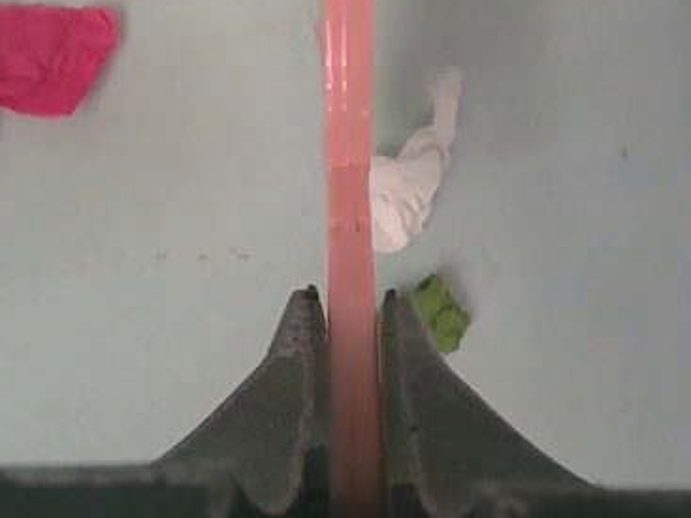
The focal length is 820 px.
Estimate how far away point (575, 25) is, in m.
0.37
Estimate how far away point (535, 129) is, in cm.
37.0
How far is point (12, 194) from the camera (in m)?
0.28
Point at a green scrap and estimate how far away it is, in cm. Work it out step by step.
Pixel: (447, 319)
Endpoints: (423, 282), (459, 341)
Span in the image = √((459 - 423)² + (341 - 282)²) = 69 px
True span ≈ 3.1 cm
Depth = focal length × true span / span in the image = 820 × 3.1 / 69 = 36.8 cm
